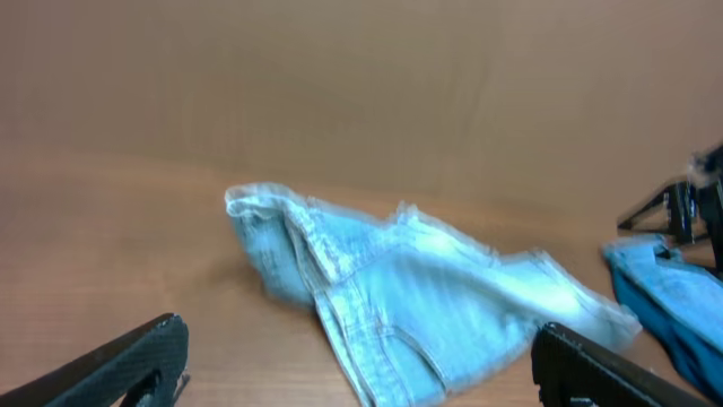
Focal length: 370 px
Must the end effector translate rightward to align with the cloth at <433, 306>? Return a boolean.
True
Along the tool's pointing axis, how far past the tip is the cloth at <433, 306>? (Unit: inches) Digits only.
12.9
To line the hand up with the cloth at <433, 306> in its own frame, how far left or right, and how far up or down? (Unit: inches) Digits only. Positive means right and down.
(3.9, 11.1)
